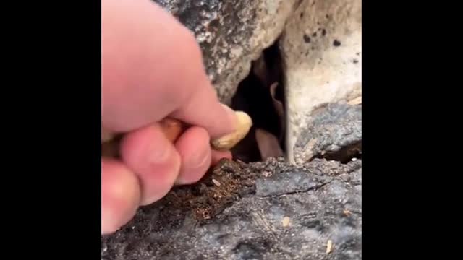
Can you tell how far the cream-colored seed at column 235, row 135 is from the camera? around 34.9 cm
